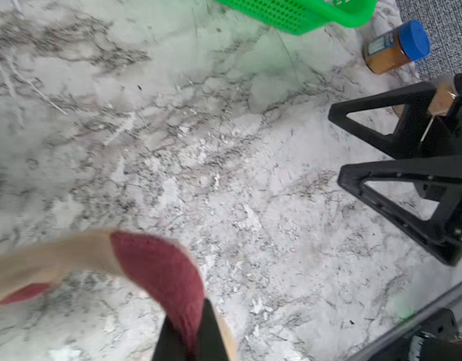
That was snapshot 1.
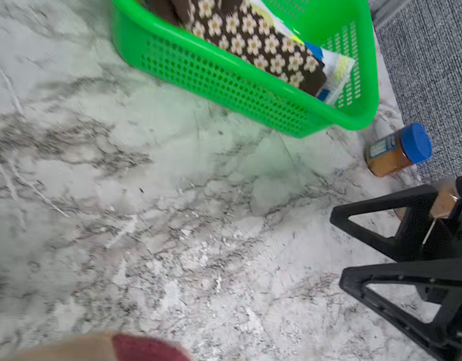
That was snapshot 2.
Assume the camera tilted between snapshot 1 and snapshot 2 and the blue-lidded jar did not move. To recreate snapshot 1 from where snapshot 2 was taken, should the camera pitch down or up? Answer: Down.
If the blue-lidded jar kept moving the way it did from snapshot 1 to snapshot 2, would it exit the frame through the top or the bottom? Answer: The bottom.
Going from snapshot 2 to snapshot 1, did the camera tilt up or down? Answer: Down.
